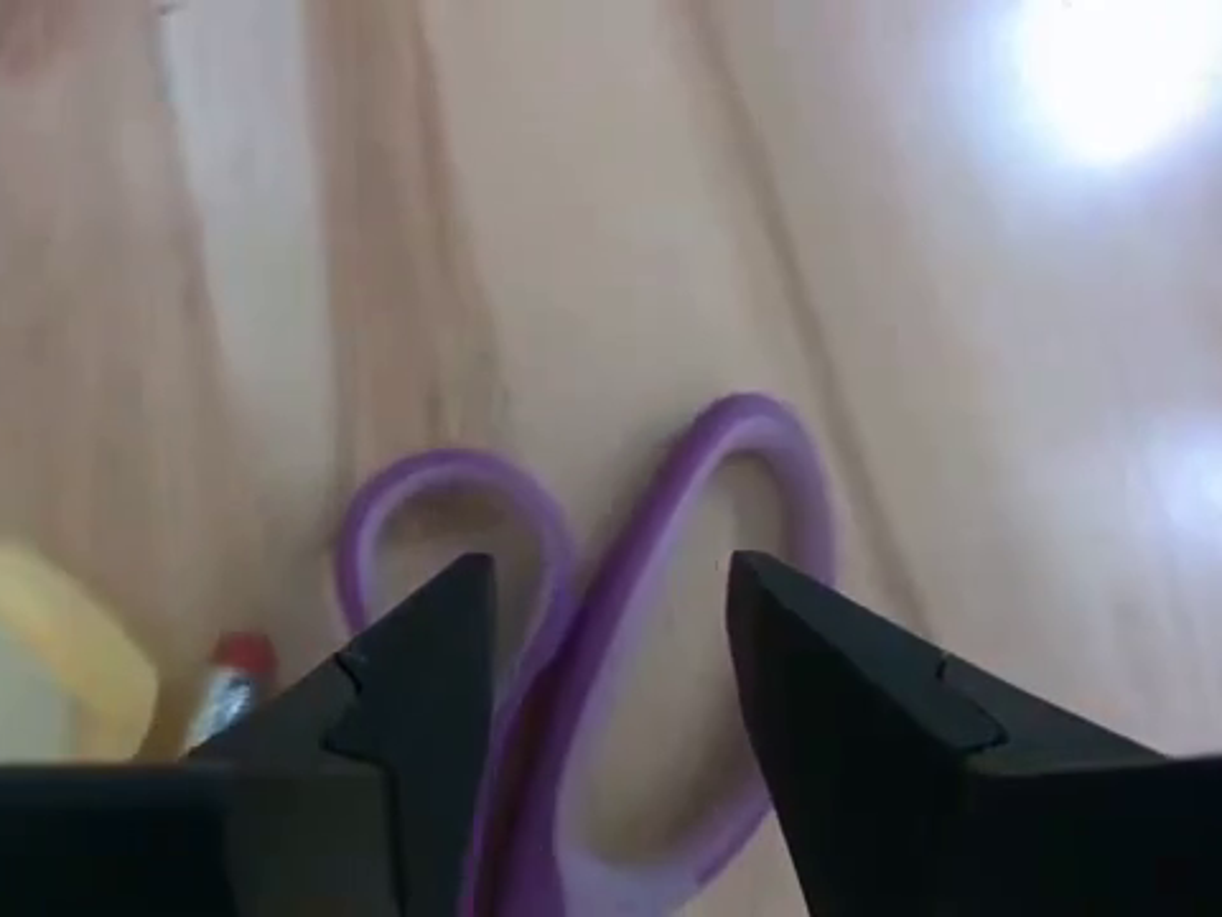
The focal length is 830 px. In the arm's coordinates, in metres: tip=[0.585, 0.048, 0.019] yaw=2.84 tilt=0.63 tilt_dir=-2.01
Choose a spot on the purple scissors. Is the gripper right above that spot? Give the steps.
Purple scissors: at (535, 877)
Where the gripper would land: (611, 606)
Offset right in the image ~ -0.011 m
Offset up in the image ~ -0.037 m
Image right, in the arm's axes = (cos(yaw), sin(yaw)) = (cos(2.84), sin(2.84)) = (-0.955, 0.297)
Image up, in the arm's axes = (-sin(yaw), cos(yaw)) = (-0.297, -0.955)
Move = offset right * image right + offset up * image up = -0.011 * (-0.955, 0.297) + (-0.037) * (-0.297, -0.955) = (0.021, 0.032) m
New position = tip + move = (0.585, 0.048) + (0.021, 0.032) = (0.606, 0.080) m
Length of the move = sqrt(0.021**2 + 0.032**2) = 0.038 m
Lined up (within 0.02 m)? 0.038 >= 0.02, so no
